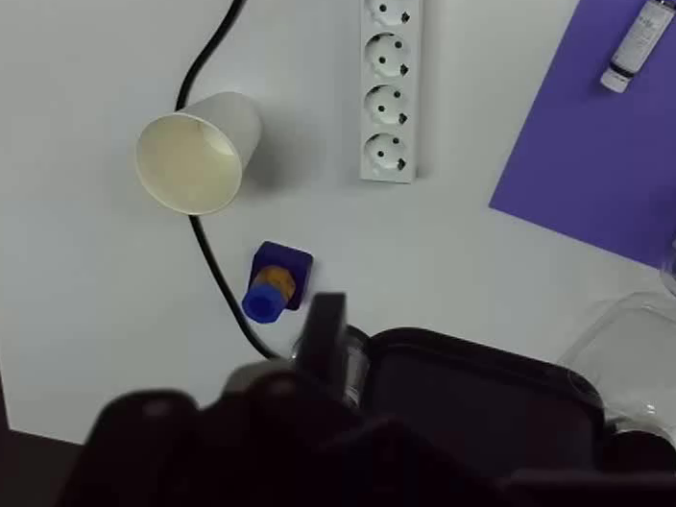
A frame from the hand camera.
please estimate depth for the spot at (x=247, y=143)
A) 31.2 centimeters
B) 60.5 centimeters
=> B) 60.5 centimeters
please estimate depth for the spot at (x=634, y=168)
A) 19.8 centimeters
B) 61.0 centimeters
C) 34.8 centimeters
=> B) 61.0 centimeters
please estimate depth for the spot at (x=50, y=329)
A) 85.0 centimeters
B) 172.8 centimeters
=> A) 85.0 centimeters
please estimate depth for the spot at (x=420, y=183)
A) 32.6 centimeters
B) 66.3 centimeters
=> B) 66.3 centimeters
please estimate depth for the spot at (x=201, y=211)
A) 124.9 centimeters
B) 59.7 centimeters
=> B) 59.7 centimeters
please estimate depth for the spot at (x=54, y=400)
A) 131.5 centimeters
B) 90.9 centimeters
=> B) 90.9 centimeters
